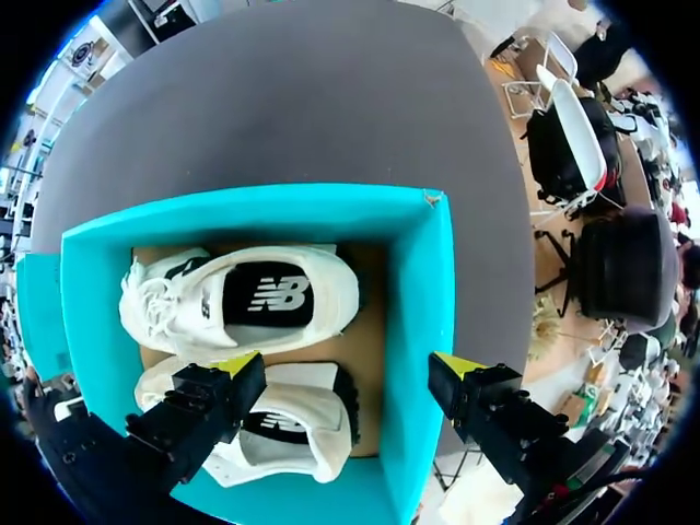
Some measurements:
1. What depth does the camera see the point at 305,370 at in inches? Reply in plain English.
Looks like 9 inches.
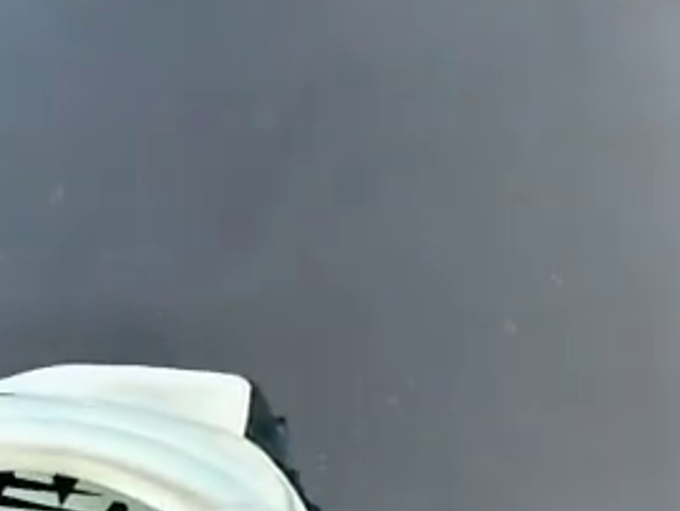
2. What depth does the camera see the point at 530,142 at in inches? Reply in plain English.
Looks like 13 inches.
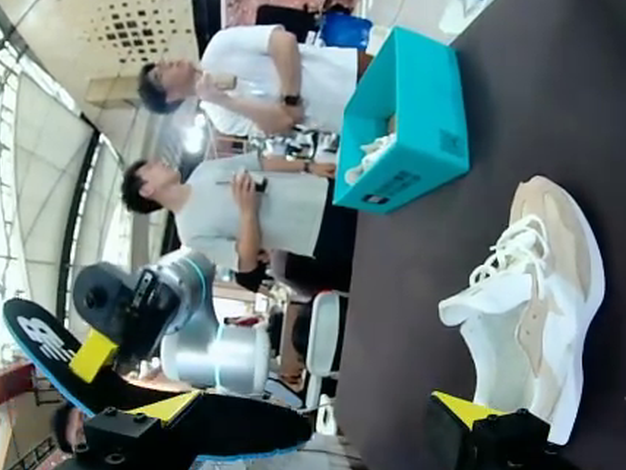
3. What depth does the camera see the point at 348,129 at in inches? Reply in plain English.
Looks like 33 inches.
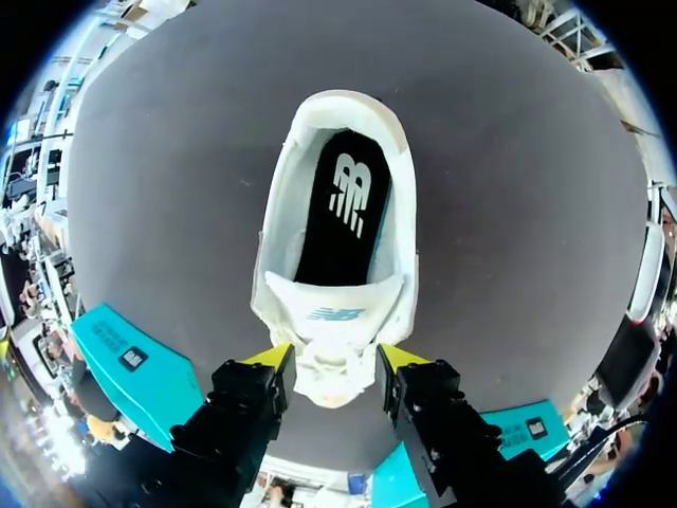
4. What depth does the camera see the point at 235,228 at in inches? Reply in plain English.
Looks like 9 inches.
